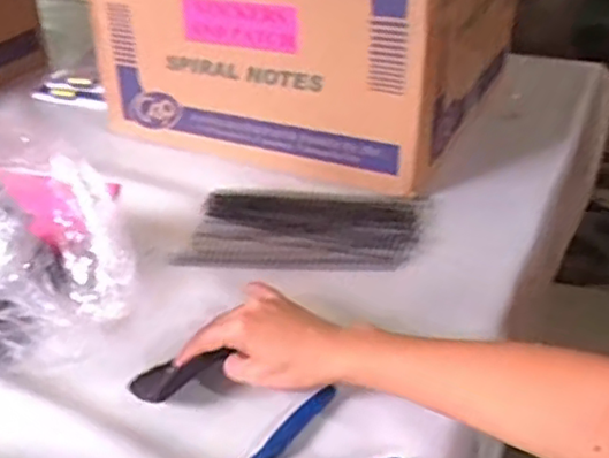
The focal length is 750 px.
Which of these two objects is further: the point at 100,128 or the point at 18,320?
the point at 100,128

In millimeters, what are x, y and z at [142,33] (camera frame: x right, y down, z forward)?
(-182, -219, 818)

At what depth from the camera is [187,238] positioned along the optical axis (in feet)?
2.43

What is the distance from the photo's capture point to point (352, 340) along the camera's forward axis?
1.761 feet

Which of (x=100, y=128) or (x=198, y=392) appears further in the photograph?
(x=100, y=128)

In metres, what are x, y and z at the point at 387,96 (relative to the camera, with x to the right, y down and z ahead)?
(0.078, -0.129, 0.739)

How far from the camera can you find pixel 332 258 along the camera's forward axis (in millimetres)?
716

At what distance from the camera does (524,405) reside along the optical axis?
47.4 cm

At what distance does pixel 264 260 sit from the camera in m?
0.71

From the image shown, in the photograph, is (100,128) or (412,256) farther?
(100,128)

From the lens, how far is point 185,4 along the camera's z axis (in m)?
0.77

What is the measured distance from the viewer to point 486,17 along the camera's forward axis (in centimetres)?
93.5

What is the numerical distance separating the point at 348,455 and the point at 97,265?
0.811 ft

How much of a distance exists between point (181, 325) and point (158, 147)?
297 millimetres

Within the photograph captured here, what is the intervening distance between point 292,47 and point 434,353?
366 millimetres

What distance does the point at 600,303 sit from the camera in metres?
1.77

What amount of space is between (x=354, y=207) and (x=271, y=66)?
16.9cm

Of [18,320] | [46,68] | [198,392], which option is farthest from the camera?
[46,68]

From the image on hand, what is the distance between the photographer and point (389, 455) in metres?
0.53

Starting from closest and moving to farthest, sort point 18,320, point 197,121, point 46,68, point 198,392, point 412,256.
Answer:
point 18,320 → point 198,392 → point 412,256 → point 197,121 → point 46,68

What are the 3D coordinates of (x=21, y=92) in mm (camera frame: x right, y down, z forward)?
(-398, -192, 1009)

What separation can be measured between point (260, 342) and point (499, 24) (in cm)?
59.8
